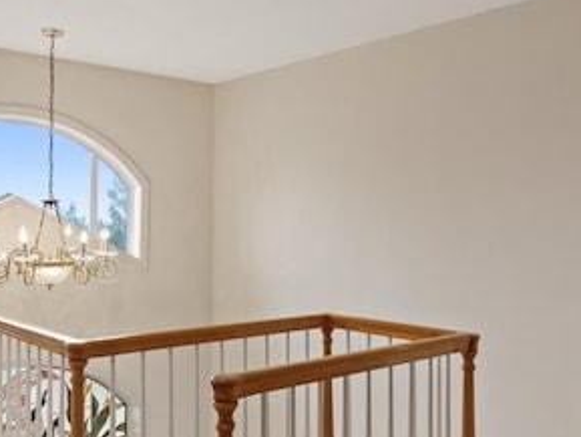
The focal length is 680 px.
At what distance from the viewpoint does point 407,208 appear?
4.54 m

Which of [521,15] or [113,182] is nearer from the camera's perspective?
[521,15]

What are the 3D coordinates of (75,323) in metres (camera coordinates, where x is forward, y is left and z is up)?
(5.35, 1.70, -0.83)

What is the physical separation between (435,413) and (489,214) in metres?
1.76

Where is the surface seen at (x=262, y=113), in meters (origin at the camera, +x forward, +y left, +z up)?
(5.75, 0.24, 0.87)

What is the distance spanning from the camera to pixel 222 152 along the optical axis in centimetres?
618

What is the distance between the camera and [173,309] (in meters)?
5.94

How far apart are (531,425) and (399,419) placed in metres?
0.95

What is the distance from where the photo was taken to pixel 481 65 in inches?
163

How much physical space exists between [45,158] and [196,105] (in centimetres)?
146

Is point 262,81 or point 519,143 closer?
point 519,143

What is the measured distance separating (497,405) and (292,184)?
7.70 ft

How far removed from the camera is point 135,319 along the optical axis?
5.68 meters

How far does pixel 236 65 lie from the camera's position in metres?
5.50

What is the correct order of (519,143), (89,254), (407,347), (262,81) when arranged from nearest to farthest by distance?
(407,347)
(519,143)
(89,254)
(262,81)

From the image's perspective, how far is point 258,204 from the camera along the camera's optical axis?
580 cm

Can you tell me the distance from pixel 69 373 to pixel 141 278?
3233mm

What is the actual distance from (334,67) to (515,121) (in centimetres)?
161

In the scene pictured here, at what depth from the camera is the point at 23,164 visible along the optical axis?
17.2 feet

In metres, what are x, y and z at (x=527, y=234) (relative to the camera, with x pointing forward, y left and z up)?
(3.87, -1.34, -0.09)

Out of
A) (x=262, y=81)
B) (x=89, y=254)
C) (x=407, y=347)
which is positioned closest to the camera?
(x=407, y=347)

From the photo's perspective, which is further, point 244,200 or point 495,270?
point 244,200

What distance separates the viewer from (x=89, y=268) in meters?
4.71
